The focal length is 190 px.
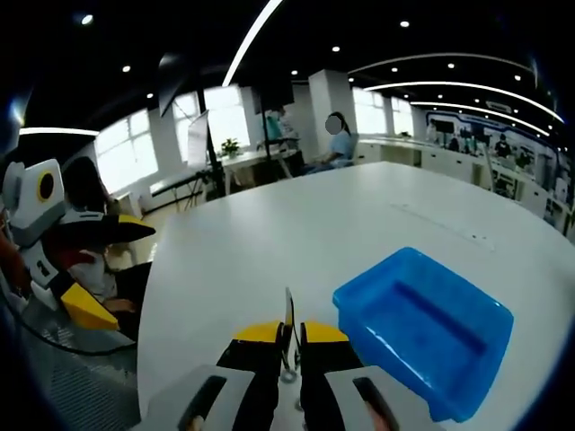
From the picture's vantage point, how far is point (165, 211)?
10.797 feet

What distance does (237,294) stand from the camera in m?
0.239

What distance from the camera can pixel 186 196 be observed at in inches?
145.79

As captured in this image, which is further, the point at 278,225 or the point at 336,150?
the point at 336,150

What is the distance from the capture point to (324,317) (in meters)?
0.193

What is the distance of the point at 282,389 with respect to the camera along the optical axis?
0.405ft

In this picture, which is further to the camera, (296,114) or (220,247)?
(296,114)

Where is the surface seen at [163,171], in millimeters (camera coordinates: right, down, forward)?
(-2787, -1245, 3348)

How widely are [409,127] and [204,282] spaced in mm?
6517

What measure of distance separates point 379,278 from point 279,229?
24.6 cm

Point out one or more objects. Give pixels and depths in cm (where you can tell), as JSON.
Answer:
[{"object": "container", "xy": [403, 260], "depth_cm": 19.1}, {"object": "tweezers", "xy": [288, 311]}]

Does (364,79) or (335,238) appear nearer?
(335,238)

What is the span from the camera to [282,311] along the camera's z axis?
20.9 cm

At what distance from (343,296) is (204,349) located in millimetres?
160

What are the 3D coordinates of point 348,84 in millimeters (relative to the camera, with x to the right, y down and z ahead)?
(1200, -2988, 2965)

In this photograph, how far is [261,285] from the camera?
0.252 m

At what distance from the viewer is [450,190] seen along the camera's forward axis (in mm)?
486

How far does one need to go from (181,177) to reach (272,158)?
147.2 cm
